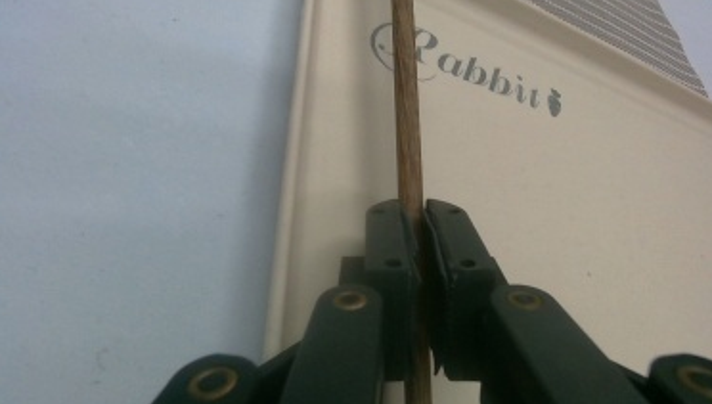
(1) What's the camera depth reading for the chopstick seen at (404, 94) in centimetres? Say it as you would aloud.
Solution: Thirteen centimetres
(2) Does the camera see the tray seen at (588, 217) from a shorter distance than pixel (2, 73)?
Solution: No
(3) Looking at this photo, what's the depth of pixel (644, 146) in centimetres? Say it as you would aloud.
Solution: Twenty-two centimetres
